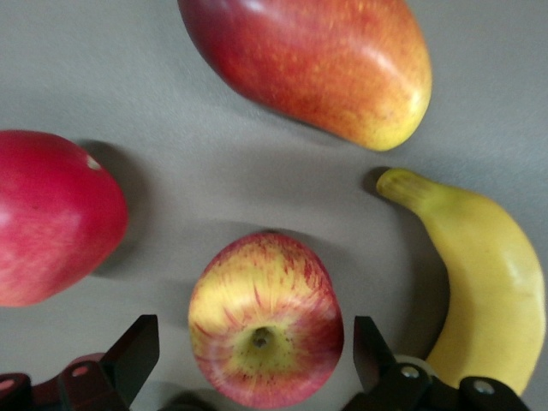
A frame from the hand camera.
Query: From the camera's view, which side of the banana should you push, left or right, to slide it away from the apple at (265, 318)?
Result: left
Query: Is it accurate to tell a viewer of this photo that the banana sits on the right side of the apple?
Result: yes
